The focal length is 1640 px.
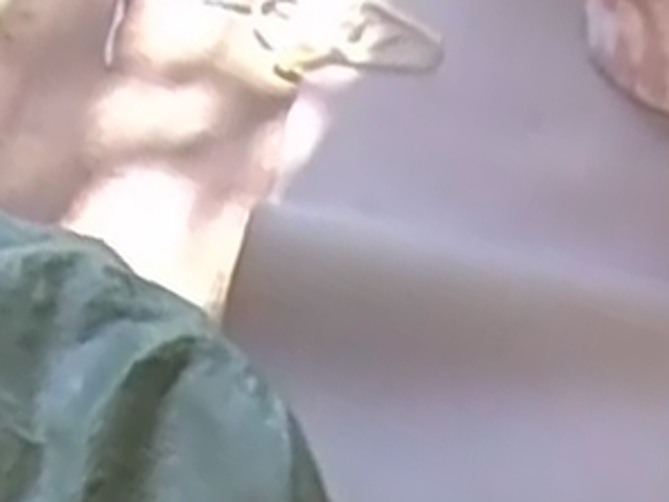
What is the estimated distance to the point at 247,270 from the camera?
1.086m

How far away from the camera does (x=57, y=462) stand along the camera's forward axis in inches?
24.88

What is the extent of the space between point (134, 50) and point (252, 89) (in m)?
0.122

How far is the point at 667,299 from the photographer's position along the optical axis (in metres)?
1.114

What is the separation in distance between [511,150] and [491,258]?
0.132m

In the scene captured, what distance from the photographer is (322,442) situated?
0.958 metres

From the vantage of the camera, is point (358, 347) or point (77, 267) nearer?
point (77, 267)

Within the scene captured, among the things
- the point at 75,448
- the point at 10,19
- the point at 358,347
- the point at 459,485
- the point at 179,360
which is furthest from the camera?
the point at 10,19

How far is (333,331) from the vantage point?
107.1 centimetres

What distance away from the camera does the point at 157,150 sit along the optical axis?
4.197 ft

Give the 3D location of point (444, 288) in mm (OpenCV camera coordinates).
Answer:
(75, 25, 1135)

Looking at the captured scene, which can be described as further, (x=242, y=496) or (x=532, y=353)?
(x=532, y=353)

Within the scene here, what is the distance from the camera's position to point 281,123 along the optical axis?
131.0 centimetres

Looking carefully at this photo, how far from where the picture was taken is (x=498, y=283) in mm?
1147

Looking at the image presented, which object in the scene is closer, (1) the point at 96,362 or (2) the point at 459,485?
(1) the point at 96,362

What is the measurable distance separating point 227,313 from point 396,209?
0.197 meters

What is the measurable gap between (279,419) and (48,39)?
821 mm

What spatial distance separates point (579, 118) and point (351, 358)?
333 mm

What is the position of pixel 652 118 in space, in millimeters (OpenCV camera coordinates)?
(245, -103, 1284)

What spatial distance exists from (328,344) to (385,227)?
0.162m

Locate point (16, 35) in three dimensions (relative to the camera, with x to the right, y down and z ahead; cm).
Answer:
(-28.1, -19.1, 143.2)

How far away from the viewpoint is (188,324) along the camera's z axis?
723mm

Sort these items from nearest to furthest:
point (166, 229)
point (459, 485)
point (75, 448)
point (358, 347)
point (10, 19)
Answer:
1. point (75, 448)
2. point (459, 485)
3. point (358, 347)
4. point (166, 229)
5. point (10, 19)
